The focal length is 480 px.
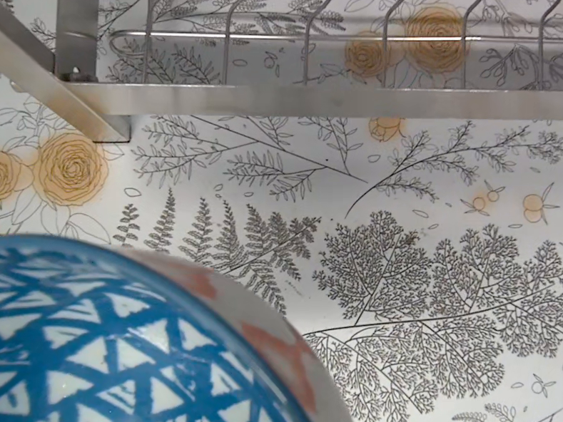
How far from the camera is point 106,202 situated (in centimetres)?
28.0

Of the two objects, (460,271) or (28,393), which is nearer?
(28,393)

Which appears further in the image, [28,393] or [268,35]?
[268,35]

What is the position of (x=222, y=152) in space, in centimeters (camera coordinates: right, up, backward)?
(-3.0, 3.0, -27.8)

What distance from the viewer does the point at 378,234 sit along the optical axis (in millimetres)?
258

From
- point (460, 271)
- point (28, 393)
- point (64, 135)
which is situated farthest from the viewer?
point (64, 135)

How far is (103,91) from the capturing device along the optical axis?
23.2cm

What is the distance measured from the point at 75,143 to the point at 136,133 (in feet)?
0.11

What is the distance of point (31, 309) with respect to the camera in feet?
0.40

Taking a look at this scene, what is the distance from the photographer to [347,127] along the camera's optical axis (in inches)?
10.72

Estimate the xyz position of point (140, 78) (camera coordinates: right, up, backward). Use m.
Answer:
(-0.076, 0.068, -0.292)

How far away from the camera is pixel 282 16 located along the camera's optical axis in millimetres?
289

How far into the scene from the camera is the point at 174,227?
10.74 inches

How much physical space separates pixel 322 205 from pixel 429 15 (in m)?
0.12

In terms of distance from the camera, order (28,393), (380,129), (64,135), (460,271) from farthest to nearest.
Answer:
(64,135), (380,129), (460,271), (28,393)

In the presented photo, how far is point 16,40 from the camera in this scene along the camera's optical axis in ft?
0.66

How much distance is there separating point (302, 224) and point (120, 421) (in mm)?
150

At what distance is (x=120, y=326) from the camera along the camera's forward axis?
0.13 meters

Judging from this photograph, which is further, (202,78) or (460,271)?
(202,78)

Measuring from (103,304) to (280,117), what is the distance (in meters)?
0.17

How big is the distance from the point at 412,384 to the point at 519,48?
190mm

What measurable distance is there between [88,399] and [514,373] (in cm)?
20.4

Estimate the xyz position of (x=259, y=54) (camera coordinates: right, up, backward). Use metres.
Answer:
(-0.010, 0.083, -0.286)
